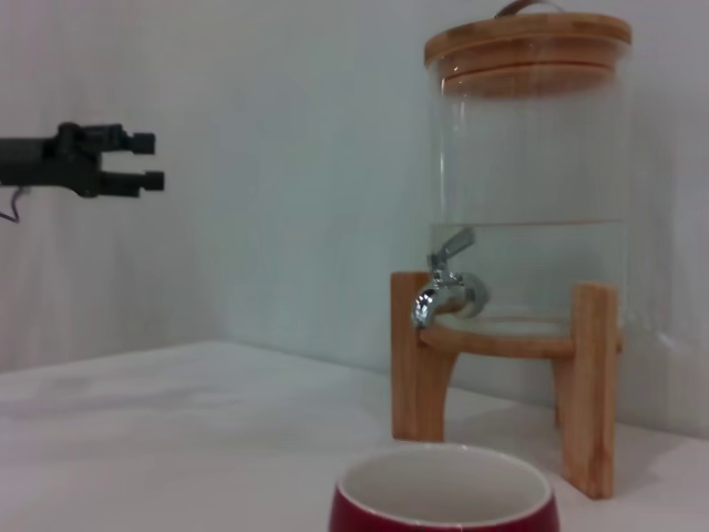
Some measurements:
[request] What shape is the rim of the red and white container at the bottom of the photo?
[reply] Its rim is round.
[request] Who's closer to the camera, the spot at 415,58 or the chrome faucet seen at 443,286? Answer in a sentence.
[reply] Between the spot at 415,58 and the chrome faucet seen at 443,286, the one that comes first in depth is the chrome faucet seen at 443,286.
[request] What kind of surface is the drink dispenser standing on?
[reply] It is standing on a plain white, flat surface.
[request] What distance is there between the wooden lid seen at 530,43 and the chrome faucet seen at 443,286? Answer in a sentence.
[reply] A string stretched from the wooden lid seen at 530,43 to the chrome faucet seen at 443,286 would measure 17.5 cm.
[request] Is the spot at 470,375 in front of the spot at 487,190, as seen from the camera? Return a boolean.
[reply] False
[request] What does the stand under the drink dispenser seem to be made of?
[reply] Light brown wood
[request] what is distance of the wooden lid seen at 530,43 to the camera
Answer in a sentence.
[reply] The wooden lid seen at 530,43 sits 45.8 cm from the camera.
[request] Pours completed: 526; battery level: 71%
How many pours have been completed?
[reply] 526 pours
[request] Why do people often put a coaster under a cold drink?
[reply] A coaster keeps moisture from the glass from marking the table.
